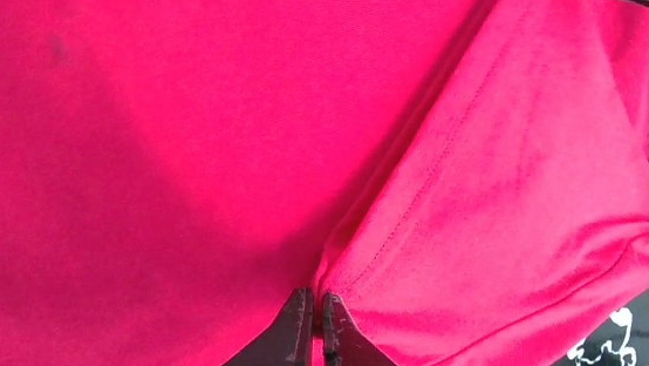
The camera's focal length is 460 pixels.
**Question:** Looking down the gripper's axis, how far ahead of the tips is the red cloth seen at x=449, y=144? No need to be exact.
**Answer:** 6 centimetres

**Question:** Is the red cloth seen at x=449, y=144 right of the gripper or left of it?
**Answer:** right

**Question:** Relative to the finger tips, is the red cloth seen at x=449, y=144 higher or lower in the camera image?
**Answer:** higher

